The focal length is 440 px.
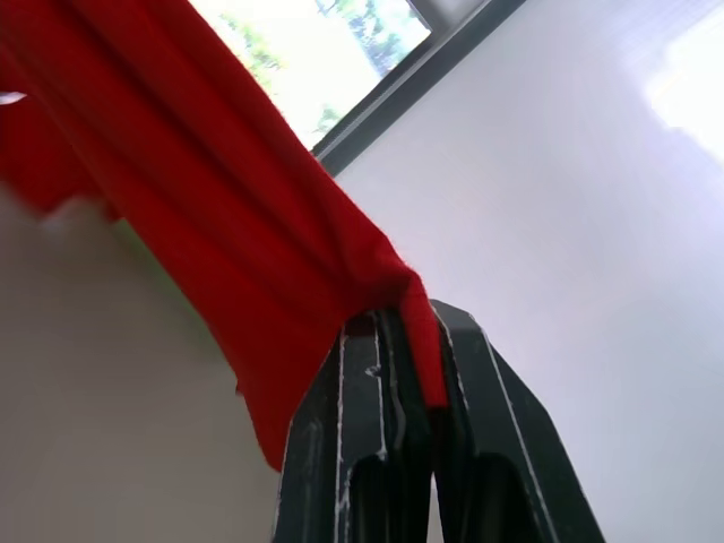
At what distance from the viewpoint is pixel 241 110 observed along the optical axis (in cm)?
8.4

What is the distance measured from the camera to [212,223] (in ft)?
0.322

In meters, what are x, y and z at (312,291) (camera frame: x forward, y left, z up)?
(0.096, 0.011, -0.005)

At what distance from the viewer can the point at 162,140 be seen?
0.308ft

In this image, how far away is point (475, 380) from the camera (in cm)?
6.5

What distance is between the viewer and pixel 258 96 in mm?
83

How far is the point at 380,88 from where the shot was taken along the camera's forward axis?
731 millimetres

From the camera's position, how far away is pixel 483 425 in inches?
2.36

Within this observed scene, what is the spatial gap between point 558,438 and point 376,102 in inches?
28.98

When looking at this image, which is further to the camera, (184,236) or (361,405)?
(184,236)

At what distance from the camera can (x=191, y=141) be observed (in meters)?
0.093

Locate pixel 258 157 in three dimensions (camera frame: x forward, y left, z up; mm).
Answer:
(86, 20, 22)

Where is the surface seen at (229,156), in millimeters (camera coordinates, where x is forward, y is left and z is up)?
(87, 26, 22)

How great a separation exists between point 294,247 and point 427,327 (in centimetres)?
3.5

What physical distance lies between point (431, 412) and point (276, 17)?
0.868m

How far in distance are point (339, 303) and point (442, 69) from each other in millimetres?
693

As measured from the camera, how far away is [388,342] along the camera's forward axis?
7.3cm

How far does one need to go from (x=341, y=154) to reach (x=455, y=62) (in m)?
0.234

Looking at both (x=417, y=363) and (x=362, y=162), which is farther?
(x=362, y=162)

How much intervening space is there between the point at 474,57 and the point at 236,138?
26.84 inches

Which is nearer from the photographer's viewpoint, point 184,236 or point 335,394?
point 335,394

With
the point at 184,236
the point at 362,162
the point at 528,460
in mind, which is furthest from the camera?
the point at 362,162

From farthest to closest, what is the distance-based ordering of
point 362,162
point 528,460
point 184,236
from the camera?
point 362,162
point 184,236
point 528,460
